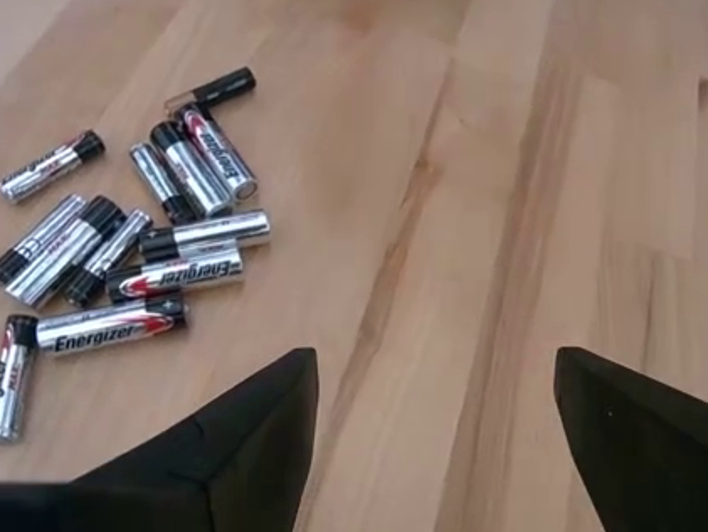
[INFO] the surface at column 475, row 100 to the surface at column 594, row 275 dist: 110 mm
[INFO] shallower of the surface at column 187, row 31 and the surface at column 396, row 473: the surface at column 396, row 473
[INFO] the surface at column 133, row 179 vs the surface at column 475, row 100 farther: the surface at column 475, row 100
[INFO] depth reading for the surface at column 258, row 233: 225 mm
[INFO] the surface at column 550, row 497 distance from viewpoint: 198 mm
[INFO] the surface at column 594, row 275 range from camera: 244 mm
